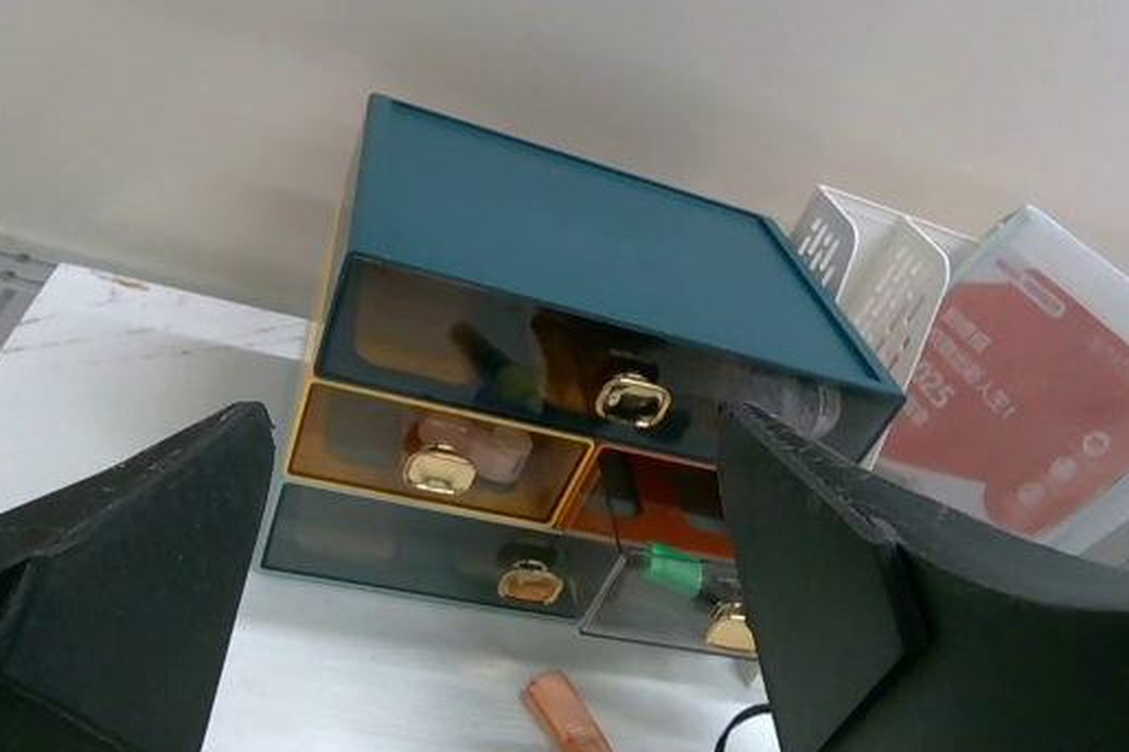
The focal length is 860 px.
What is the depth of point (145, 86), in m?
0.665
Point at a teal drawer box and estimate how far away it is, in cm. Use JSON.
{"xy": [522, 281], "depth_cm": 44.3}
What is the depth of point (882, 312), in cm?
67.8
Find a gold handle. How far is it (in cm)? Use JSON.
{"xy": [630, 400], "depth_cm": 45.8}
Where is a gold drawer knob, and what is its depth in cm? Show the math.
Location: (439, 472)
Opposite edges: (404, 469), (474, 469)
Size in the image = 474 - 404 = 70 px
Actual size: about 3.8 cm
Distance = focal length * actual size / size in the image = 860 * 3.8 / 70 = 46.7 cm
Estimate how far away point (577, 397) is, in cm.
46.8
